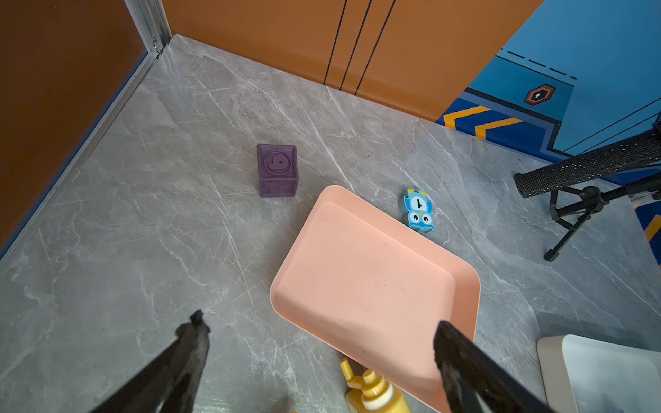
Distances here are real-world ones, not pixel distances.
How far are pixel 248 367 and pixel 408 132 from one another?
18.21 inches

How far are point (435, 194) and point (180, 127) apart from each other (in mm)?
454

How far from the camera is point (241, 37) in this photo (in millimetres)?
437

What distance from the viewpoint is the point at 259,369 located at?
0.901ft

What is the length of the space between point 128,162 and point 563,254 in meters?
0.772

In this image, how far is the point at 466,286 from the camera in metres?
0.363

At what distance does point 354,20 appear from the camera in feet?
1.281

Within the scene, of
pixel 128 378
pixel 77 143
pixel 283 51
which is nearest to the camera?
pixel 128 378

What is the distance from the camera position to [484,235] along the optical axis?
43.8 cm

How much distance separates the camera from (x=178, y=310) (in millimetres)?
275

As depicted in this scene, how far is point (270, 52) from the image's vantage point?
454mm

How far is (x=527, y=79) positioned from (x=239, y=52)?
1.824ft

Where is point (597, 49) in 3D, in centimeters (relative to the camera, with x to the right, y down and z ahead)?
(43.2, -23.8, 38.5)

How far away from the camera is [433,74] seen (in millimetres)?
453

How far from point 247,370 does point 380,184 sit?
1.056ft

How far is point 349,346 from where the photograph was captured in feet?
1.015

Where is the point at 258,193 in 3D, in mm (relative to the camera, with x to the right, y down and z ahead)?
(-111, -18, 353)

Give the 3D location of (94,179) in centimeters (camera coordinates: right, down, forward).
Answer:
(-31.6, -3.4, 30.1)

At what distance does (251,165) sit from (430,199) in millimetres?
323

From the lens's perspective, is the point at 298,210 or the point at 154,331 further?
the point at 298,210

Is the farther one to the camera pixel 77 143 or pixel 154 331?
pixel 77 143

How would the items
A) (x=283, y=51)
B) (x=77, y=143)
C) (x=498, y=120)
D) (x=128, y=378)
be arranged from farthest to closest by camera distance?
(x=498, y=120) > (x=283, y=51) > (x=77, y=143) > (x=128, y=378)

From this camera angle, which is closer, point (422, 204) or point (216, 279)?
point (216, 279)
